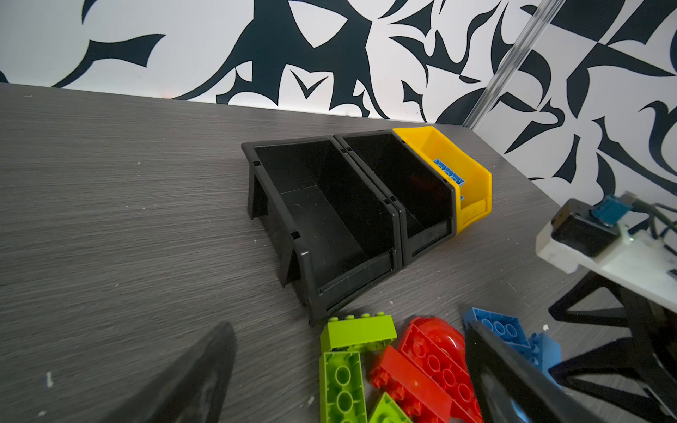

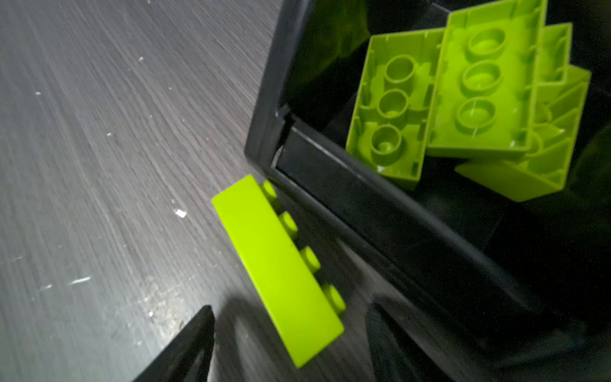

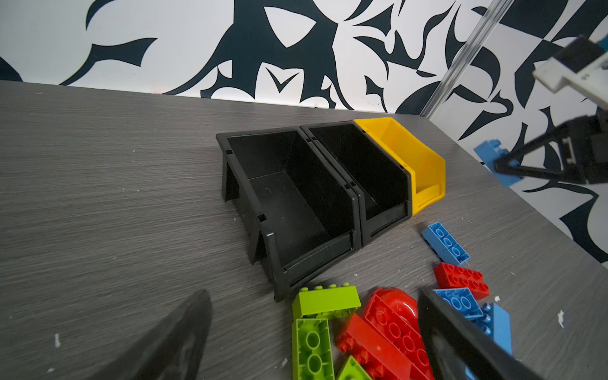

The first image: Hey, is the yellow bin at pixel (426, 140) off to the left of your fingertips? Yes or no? No
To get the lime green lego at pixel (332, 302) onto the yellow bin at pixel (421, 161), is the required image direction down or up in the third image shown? up
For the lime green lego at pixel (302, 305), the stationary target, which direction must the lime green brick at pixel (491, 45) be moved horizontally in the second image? left
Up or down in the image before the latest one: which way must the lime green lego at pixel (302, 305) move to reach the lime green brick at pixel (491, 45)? up
